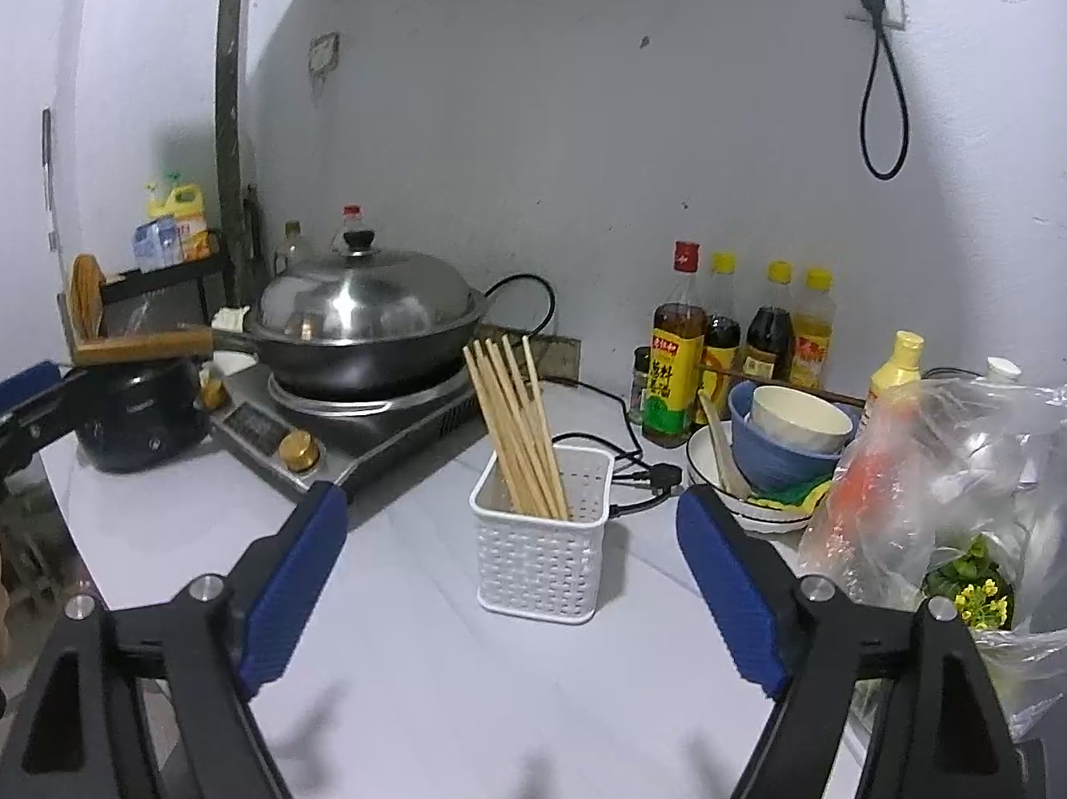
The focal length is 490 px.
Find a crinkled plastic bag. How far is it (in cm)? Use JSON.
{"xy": [885, 515], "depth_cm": 22.5}
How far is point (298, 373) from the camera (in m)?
0.526
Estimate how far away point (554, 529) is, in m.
0.325
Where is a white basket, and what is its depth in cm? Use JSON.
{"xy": [539, 569], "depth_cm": 34.3}
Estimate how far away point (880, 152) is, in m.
0.457
